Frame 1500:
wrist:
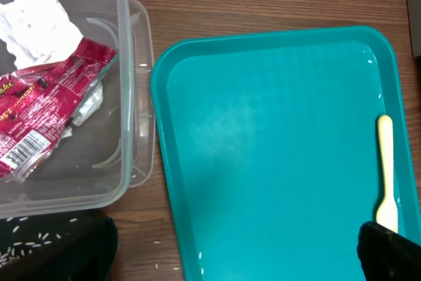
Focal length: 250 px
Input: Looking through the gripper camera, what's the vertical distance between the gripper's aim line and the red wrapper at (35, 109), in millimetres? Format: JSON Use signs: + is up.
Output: {"up_mm": 6}
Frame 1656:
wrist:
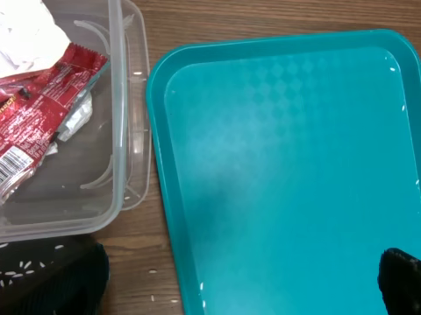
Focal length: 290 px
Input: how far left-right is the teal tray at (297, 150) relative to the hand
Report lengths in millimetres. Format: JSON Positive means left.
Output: {"left_mm": -55}
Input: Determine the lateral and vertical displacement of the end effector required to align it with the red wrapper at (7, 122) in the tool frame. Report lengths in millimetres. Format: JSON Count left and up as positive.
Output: {"left_mm": 169, "up_mm": 6}
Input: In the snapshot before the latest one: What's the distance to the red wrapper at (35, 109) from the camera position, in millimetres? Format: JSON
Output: {"result_mm": 202}
